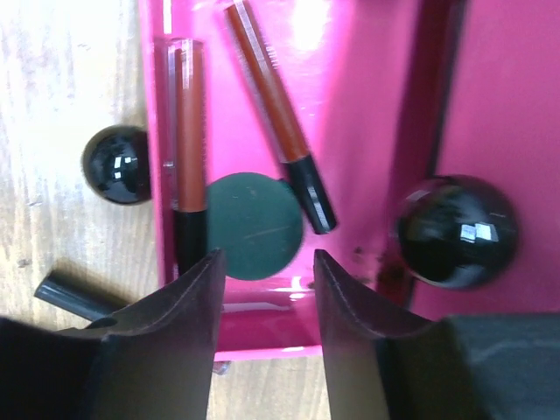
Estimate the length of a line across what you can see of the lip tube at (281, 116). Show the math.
True size ~ 1.1 cm
Edge pixels: (268, 122), (294, 111)
Apparent size = sqrt((294 - 268)**2 + (122 - 111)**2) = 28 px
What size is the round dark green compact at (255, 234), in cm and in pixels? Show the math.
True size ~ 5.1 cm
Edge pixels: (255, 173), (255, 279)
Apparent size = 279 - 173 = 106 px
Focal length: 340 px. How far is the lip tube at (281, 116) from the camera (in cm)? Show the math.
Depth = focal length * true size / apparent size = 340 * 1.1 / 28 = 13.4 cm
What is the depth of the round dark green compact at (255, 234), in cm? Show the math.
Depth = focal length * true size / apparent size = 340 * 5.1 / 106 = 16.4 cm
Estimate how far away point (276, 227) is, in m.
0.158
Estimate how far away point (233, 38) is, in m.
0.131
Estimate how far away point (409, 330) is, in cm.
6.8
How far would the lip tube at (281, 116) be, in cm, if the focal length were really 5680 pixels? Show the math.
Depth = focal length * true size / apparent size = 5680 * 1.1 / 28 = 223.1 cm
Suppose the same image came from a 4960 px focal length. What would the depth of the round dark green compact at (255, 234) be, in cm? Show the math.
Depth = focal length * true size / apparent size = 4960 * 5.1 / 106 = 238.6 cm
